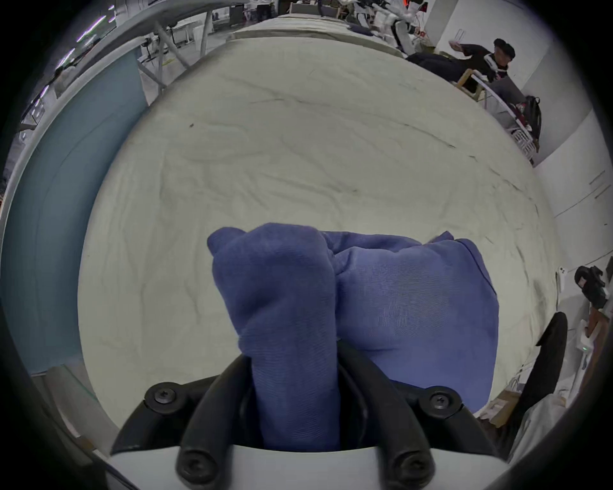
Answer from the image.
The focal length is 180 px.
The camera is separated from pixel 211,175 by 172 millimeters.
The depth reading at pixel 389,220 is 181 millimeters.
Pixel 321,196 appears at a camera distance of 179 millimeters.
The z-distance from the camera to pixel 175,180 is 166 millimeters.
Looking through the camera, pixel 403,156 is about 214 millimeters away.
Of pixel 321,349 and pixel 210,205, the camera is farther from pixel 210,205.
